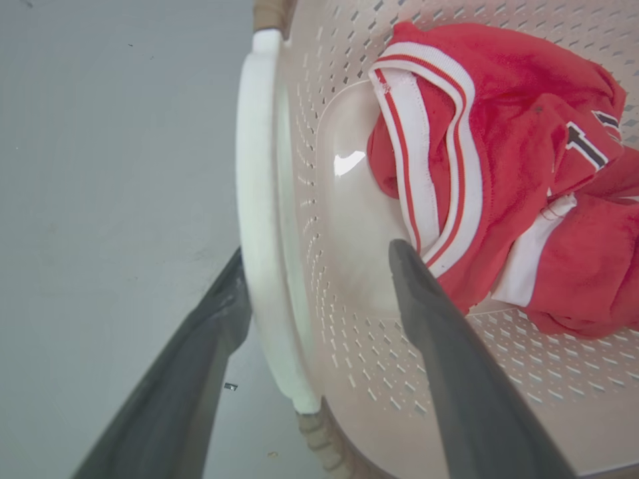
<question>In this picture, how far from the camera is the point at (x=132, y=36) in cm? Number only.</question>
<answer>25.4</answer>
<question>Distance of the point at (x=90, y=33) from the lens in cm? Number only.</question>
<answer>25.3</answer>
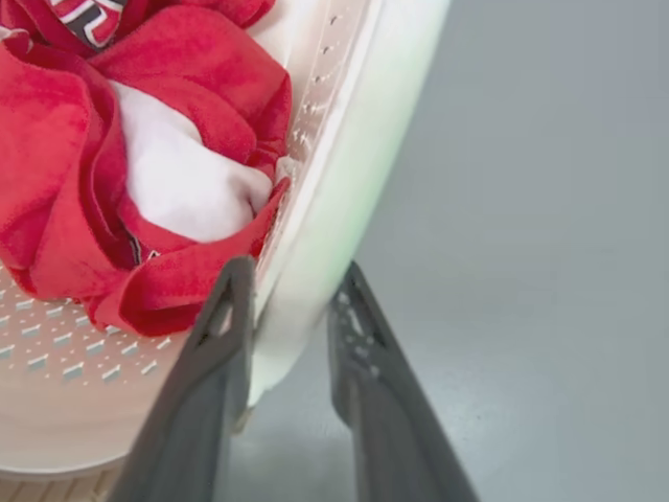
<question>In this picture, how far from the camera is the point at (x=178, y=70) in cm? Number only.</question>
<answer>19.8</answer>
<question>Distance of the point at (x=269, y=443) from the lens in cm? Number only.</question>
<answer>31.5</answer>
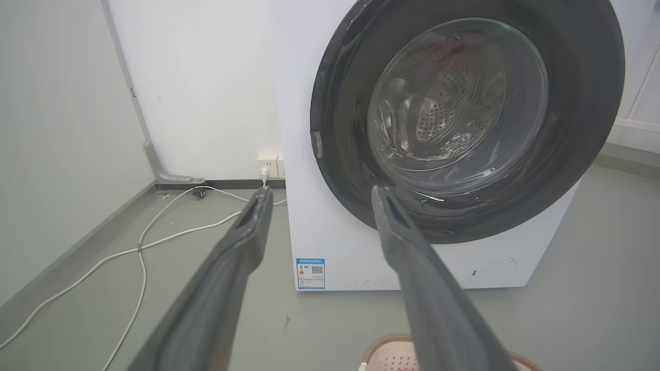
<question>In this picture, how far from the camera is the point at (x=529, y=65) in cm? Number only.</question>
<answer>39.3</answer>
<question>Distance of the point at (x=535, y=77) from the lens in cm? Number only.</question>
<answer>40.0</answer>
